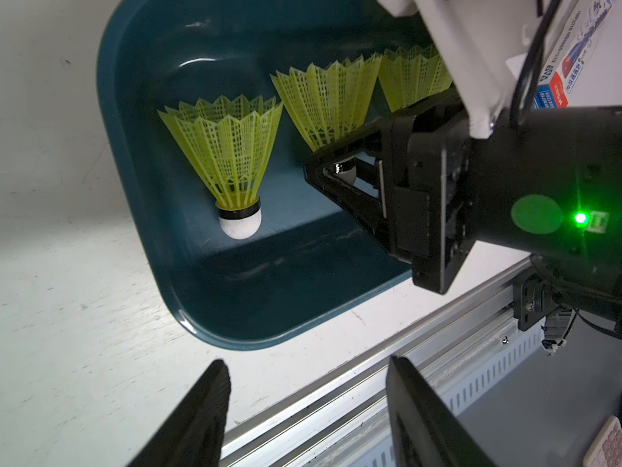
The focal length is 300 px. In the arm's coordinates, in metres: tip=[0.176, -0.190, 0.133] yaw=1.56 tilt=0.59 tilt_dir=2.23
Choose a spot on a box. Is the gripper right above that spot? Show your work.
Box: at (111, 83)
Going straight down, the gripper lands at: (233, 266)
Error right in the image ≈ -0.055 m
Error up in the image ≈ 0.090 m
Image right, in the arm's axes = (cos(yaw), sin(yaw)) = (cos(1.56), sin(1.56)) = (0.011, 1.000)
Image up, in the arm's axes = (-sin(yaw), cos(yaw)) = (-1.000, 0.011)
Move = error right × image right + error up × image up = -0.055 × (0.011, 1.000) + 0.090 × (-1.000, 0.011) = (-0.091, -0.054) m
Goal = tip + move = (0.176, -0.190) + (-0.091, -0.054) = (0.085, -0.244) m
Distance to move = √((-0.091)² + (-0.054)²) = 0.106 m
Lined up (within 0.02 m)? 0.106 ≥ 0.02, so no
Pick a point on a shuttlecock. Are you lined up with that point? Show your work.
Shuttlecock: at (327, 99)
Going straight down, the gripper lands at: (233, 266)
Error right in the image ≈ 0.045 m
Error up in the image ≈ 0.096 m
Image right, in the arm's axes = (cos(yaw), sin(yaw)) = (cos(1.56), sin(1.56)) = (0.011, 1.000)
Image up, in the arm's axes = (-sin(yaw), cos(yaw)) = (-1.000, 0.011)
Move = error right × image right + error up × image up = 0.045 × (0.011, 1.000) + 0.096 × (-1.000, 0.011) = (-0.096, 0.046) m
Goal = tip + move = (0.176, -0.190) + (-0.096, 0.046) = (0.080, -0.144) m
Distance to move = √((-0.096)² + 0.046²) = 0.106 m
Lined up (within 0.02 m)? 0.106 ≥ 0.02, so no
